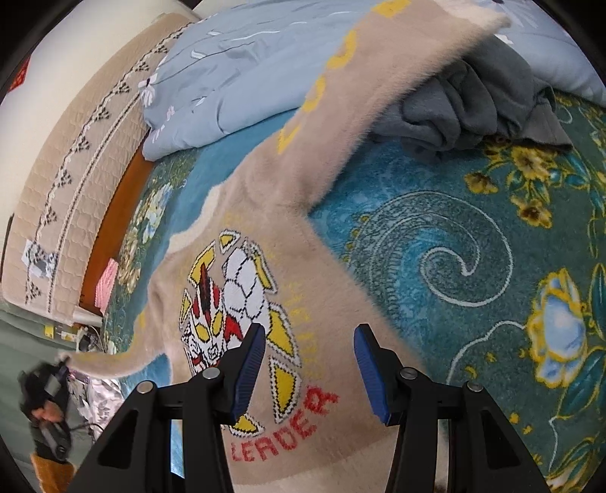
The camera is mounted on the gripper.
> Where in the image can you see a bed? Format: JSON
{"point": [436, 266]}
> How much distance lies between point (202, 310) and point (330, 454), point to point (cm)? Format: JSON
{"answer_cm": 22.9}
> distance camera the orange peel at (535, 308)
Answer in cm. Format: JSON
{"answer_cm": null}
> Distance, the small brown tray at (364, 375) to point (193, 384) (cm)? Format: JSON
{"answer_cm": null}
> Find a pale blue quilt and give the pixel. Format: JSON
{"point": [227, 76]}
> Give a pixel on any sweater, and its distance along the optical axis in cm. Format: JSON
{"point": [246, 235], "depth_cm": 26.1}
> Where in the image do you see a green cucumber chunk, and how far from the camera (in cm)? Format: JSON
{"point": null, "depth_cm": null}
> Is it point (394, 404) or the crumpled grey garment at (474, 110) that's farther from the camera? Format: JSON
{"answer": "crumpled grey garment at (474, 110)"}
